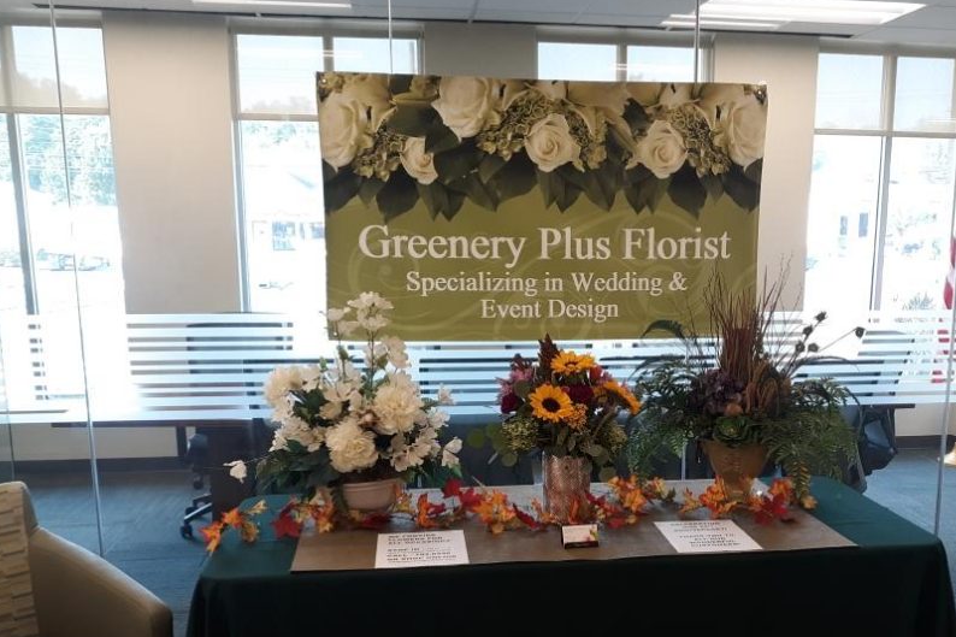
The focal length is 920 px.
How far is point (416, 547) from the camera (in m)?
2.327
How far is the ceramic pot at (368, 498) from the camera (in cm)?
245.7
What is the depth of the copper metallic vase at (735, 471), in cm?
268.2
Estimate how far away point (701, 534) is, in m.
2.435
